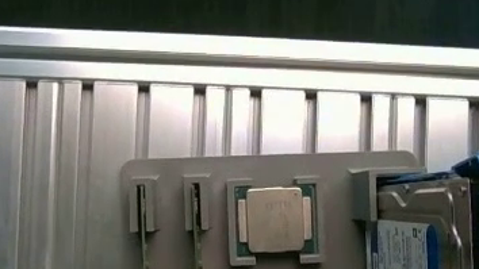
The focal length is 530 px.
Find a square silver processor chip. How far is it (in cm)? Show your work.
Position in the image: (274, 208)
Endpoints: (274, 187), (276, 251)
Apparent size = sqrt((276 - 274)**2 + (251 - 187)**2) = 64 px
Physical size ~ 4.2 cm
Depth = focal length * physical size / apparent size = 530 * 4.2 / 64 = 34.8 cm
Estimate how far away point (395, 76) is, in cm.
38.6
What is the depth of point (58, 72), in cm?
37.9
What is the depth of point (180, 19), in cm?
123.4
